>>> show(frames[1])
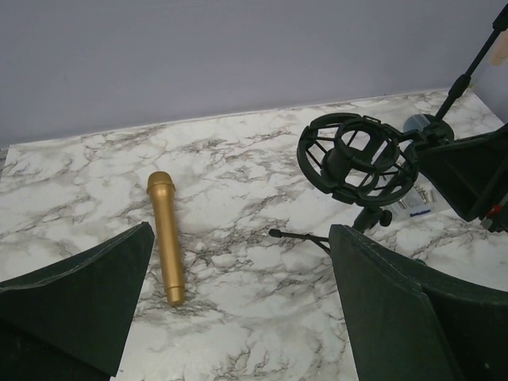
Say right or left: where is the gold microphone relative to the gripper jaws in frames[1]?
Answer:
Left
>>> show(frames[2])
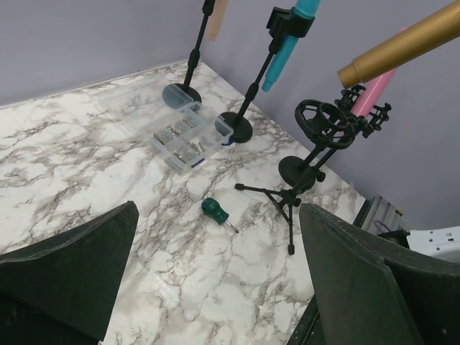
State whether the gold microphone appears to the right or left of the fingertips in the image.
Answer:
Right
